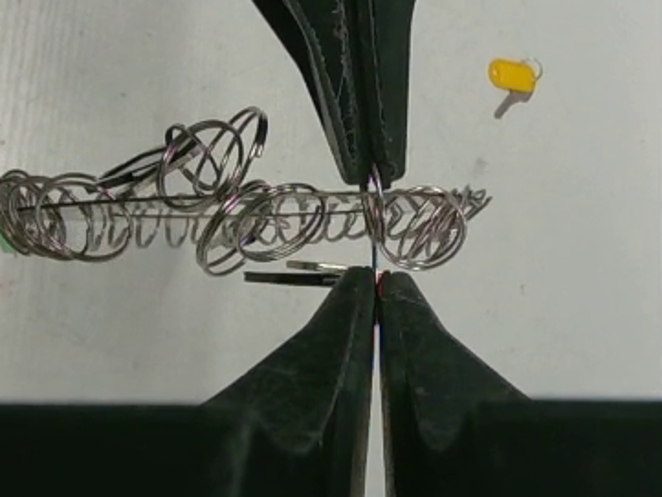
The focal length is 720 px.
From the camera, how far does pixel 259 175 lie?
0.427 meters

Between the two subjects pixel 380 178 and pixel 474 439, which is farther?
pixel 380 178

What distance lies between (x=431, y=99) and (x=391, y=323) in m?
0.416

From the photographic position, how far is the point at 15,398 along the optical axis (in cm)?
35.3

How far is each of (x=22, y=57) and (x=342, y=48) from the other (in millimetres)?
277

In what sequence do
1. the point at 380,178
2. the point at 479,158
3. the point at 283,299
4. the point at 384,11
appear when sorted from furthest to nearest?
1. the point at 479,158
2. the point at 283,299
3. the point at 380,178
4. the point at 384,11

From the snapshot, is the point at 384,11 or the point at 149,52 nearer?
the point at 384,11

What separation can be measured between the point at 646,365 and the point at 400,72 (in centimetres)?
60.7

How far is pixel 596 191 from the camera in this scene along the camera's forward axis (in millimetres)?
615

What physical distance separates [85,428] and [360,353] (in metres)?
0.078

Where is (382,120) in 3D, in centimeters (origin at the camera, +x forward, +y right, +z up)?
(14.0, 1.0, 2.5)

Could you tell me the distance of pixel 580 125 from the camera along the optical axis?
0.605m

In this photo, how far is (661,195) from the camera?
2.216ft

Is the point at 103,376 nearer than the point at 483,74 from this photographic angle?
Yes

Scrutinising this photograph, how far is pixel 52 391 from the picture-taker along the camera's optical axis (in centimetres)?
36.3

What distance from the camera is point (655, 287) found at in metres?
0.666

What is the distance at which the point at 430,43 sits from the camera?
506 mm

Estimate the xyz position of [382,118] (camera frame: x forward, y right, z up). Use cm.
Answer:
(14.0, 1.0, 2.6)

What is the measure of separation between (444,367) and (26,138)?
315 mm

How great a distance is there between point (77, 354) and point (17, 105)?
12.4 cm

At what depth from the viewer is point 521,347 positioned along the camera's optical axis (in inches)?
21.92

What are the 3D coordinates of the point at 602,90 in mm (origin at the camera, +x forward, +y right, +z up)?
(623, 244, 141)

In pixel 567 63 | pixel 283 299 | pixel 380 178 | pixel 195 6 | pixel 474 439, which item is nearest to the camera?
pixel 474 439
